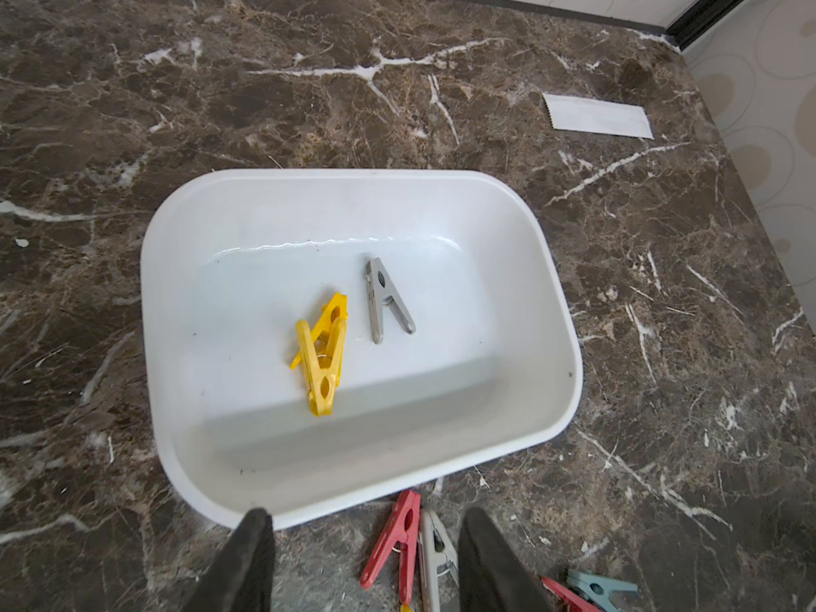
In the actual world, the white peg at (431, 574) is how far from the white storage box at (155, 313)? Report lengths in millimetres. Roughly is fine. The distance is about 205 mm.
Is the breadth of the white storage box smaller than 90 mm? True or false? False.
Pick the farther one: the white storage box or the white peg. The more distant is the white peg.
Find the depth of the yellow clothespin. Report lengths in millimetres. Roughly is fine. The camera is 256 mm from the yellow clothespin.
